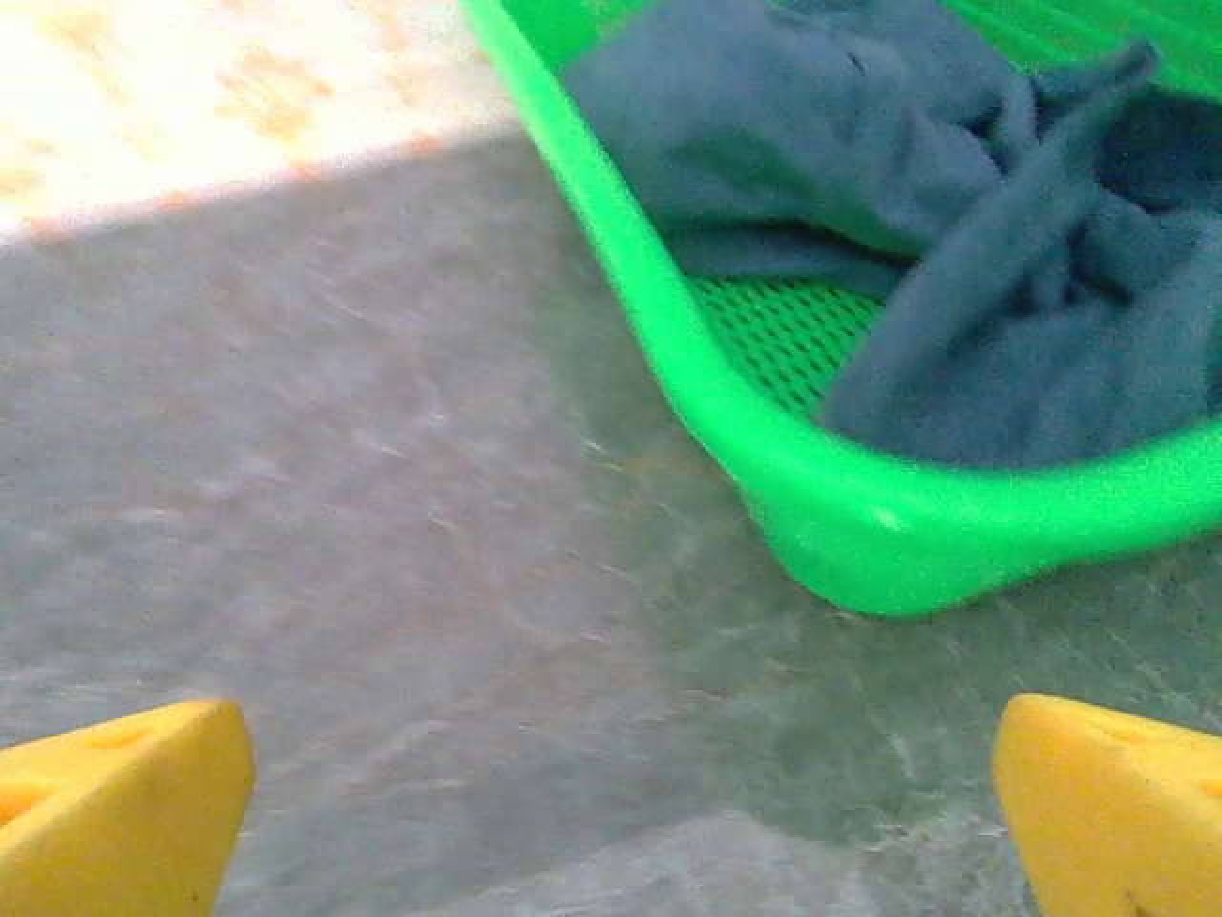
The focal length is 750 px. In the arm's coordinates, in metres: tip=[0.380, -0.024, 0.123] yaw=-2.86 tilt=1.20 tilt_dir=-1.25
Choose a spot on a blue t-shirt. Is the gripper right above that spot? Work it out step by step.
Blue t-shirt: pixel (917, 211)
Where the gripper would land: (669, 910)
Gap right in the image ≈ 0.096 m
Gap up in the image ≈ 0.190 m
Image right, in the arm's axes = (cos(yaw), sin(yaw)) = (cos(-2.86), sin(-2.86)) = (-0.961, -0.278)
Image up, in the arm's axes = (-sin(yaw), cos(yaw)) = (0.278, -0.961)
Move = gap right × image right + gap up × image up = 0.096 × (-0.961, -0.278) + 0.190 × (0.278, -0.961) = (-0.039, -0.209) m
Target = tip + move = (0.380, -0.024) + (-0.039, -0.209) = (0.341, -0.233) m
Length of the move = √((-0.039)² + (-0.209)²) = 0.213 m
Lined up (within 0.02 m)? 0.213 ≥ 0.02, so no
